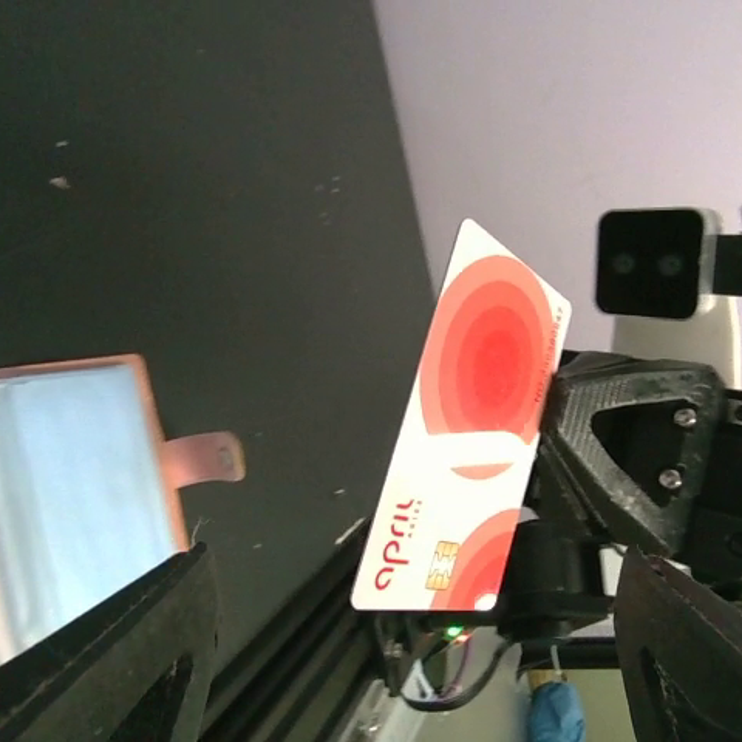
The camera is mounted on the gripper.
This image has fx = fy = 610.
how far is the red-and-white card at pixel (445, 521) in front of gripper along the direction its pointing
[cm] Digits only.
4.0
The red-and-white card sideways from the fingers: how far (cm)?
right: 0.6
